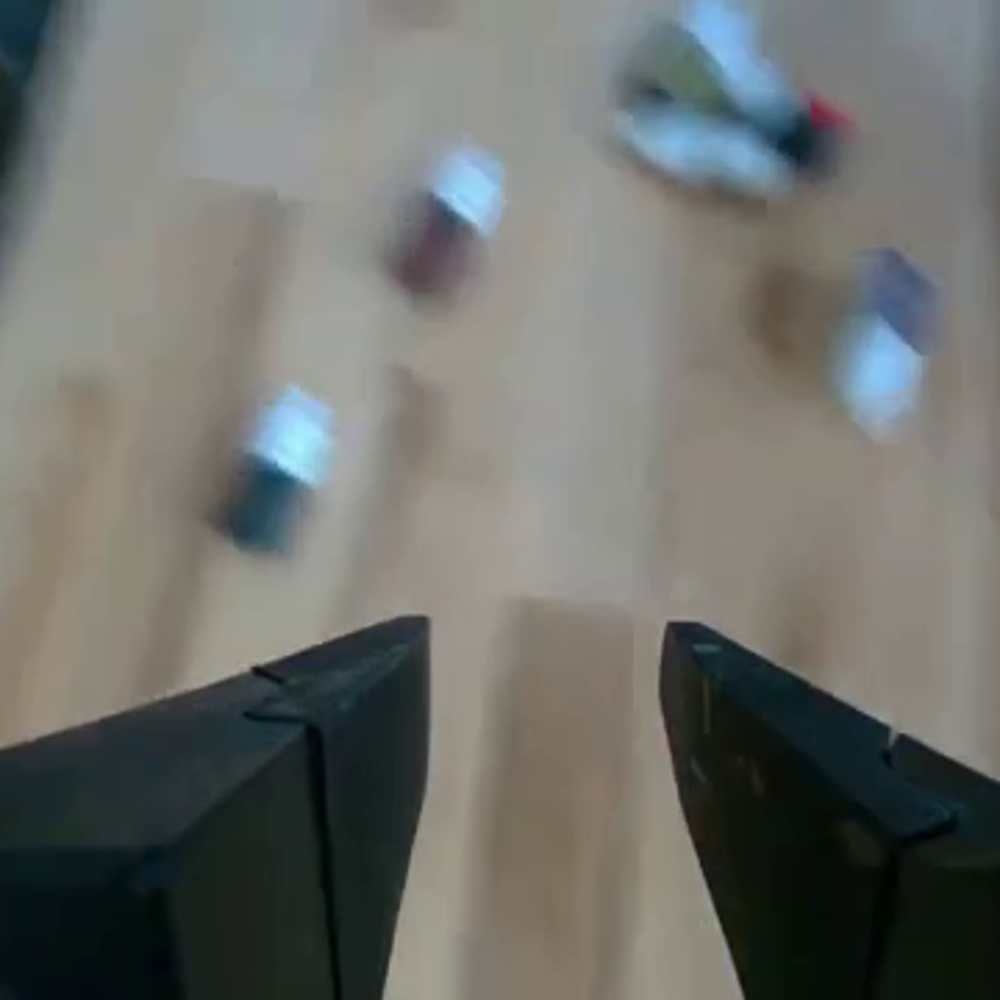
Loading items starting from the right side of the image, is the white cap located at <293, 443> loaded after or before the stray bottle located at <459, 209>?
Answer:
after
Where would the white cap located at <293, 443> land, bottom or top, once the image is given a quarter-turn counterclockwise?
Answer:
bottom
